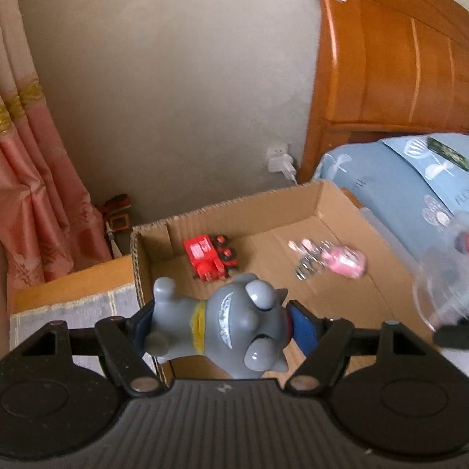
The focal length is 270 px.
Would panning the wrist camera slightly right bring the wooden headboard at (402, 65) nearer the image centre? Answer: yes
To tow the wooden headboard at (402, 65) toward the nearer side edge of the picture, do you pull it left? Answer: no
